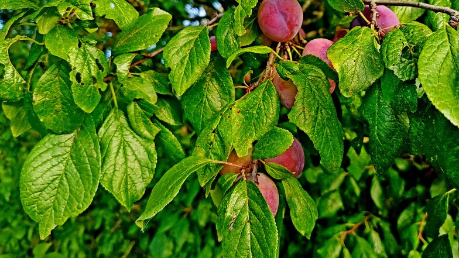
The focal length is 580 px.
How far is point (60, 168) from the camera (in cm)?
43.9
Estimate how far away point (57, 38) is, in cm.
41.1
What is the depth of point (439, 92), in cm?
31.2
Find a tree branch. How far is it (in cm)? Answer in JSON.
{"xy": [432, 8], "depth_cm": 40.4}
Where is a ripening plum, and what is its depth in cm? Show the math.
Position in the image: (321, 54)
Opposite edges: (314, 40), (333, 92)
Span in the image = √((333 - 314)² + (92 - 40)²) = 55 px
Actual span ≈ 4.5 cm
Depth = focal length × actual span / span in the image = 580 × 4.5 / 55 = 47.5 cm
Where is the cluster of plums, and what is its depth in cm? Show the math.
Position in the image: (263, 180)
Opposite edges: (219, 174), (304, 164)
Span in the image = √((304 - 219)² + (174 - 164)²) = 86 px
Actual span ≈ 6.4 cm
Depth = focal length × actual span / span in the image = 580 × 6.4 / 86 = 43.2 cm
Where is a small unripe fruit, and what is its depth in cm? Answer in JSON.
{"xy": [280, 17], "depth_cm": 46.6}
